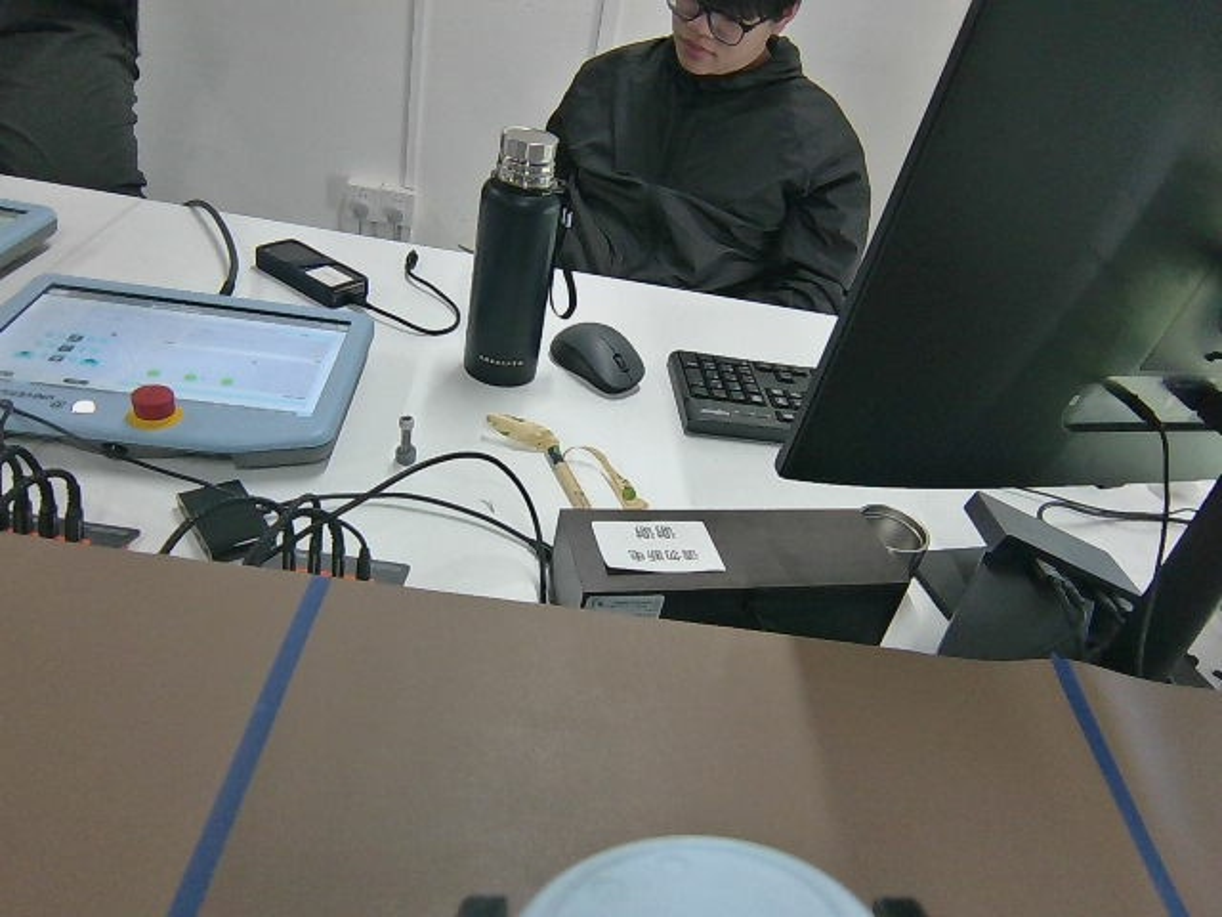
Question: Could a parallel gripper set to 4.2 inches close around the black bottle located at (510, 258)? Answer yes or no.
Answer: Yes.

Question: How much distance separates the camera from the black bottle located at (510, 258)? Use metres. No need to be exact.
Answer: Approximately 0.76 metres.

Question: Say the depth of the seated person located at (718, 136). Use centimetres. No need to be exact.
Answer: Approximately 133 centimetres.

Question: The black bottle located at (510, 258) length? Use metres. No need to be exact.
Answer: Approximately 0.23 metres.

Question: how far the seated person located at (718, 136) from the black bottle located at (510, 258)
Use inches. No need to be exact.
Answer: Approximately 27 inches.

